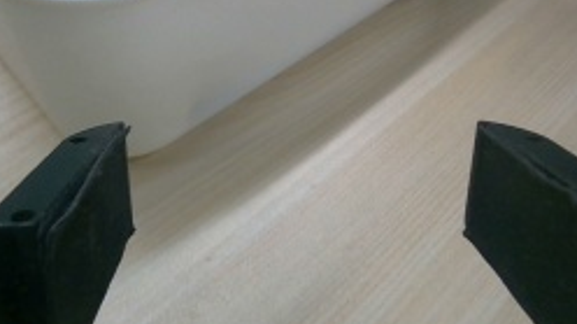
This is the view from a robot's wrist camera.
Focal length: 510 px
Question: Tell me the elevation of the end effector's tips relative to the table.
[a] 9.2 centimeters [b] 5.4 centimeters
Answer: a

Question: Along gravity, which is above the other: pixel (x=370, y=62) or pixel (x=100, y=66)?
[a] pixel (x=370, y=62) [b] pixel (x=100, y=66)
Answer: b

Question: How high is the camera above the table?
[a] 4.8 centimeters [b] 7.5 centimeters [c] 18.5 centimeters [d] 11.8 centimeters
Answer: c

